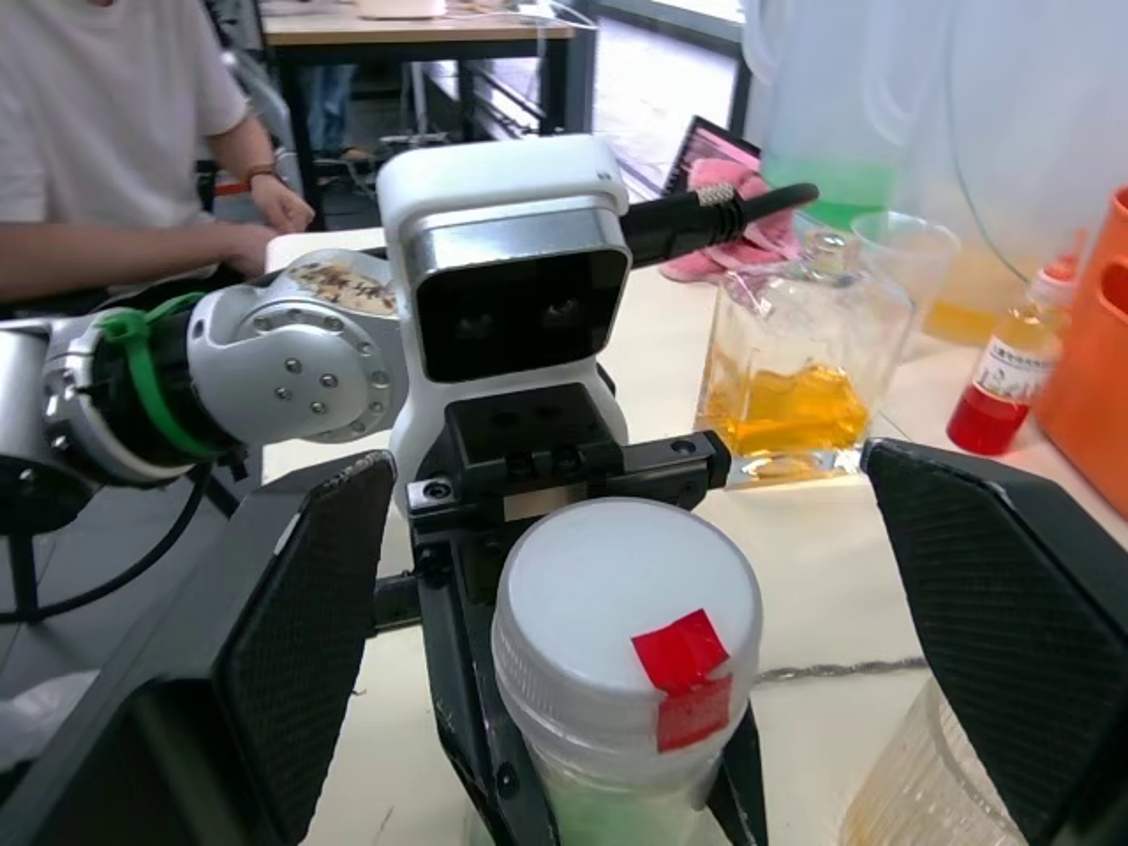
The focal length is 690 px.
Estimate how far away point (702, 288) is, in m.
0.601
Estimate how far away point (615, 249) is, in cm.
12.5
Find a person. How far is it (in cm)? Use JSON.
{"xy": [106, 143], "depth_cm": 86.8}
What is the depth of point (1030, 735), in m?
0.068
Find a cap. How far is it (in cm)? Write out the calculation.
Location: (626, 608)
Opposite edges: (604, 782), (647, 501)
Apparent size = sqrt((647 - 604)**2 + (782 - 501)**2) = 284 px
True size ~ 4.3 cm
Depth = focal length * true size / apparent size = 690 * 4.3 / 284 = 10.4 cm
